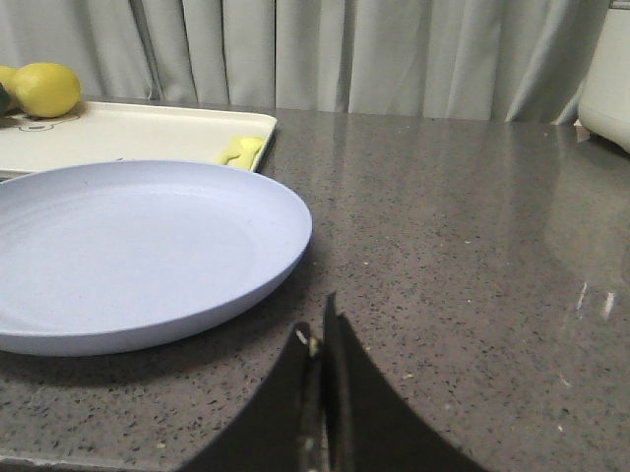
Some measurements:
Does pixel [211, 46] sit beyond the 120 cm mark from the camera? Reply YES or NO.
NO
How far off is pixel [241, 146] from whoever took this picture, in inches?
approx. 20.8 in
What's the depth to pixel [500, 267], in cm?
approx. 32.7 cm
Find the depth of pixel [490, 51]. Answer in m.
approx. 0.668 m
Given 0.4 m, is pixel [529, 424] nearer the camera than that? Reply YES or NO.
YES
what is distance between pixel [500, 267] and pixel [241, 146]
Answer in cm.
approx. 30.7 cm
